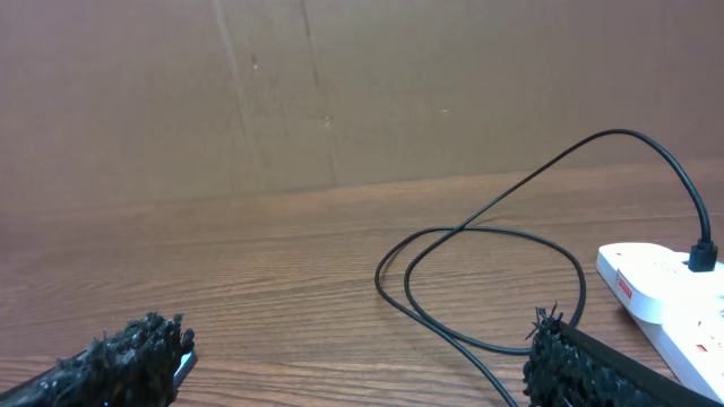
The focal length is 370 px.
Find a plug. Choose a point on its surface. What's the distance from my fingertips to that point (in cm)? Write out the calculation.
Where the fingertips would meet: at (358, 336), depth ≈ 9.5 cm
Plug: at (703, 258), depth ≈ 25.7 cm
Ahead = object depth − fingertip depth = 25.7 − 9.5 = 16.2 cm
Right of the fingertips ≈ 24.4 cm
Down from the fingertips ≈ 0.5 cm
Total distance = √(ahead² + right² + down²) = √(16.2² + 24.4² + 0.5²) = 29.3 cm
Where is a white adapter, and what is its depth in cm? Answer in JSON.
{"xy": [670, 295], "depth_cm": 25.5}
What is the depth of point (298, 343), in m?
0.341
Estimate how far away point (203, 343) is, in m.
0.361
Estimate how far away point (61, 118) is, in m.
0.692
